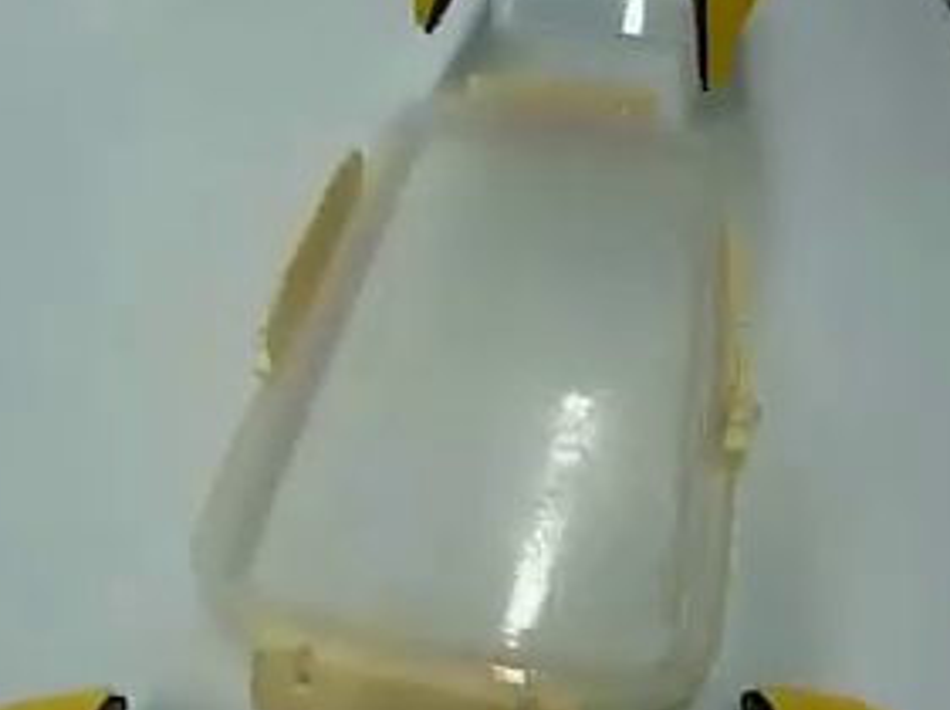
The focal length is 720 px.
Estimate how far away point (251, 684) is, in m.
0.13
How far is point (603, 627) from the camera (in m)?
0.14
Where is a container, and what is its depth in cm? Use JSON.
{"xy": [461, 546], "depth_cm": 14.7}
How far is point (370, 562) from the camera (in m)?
0.15
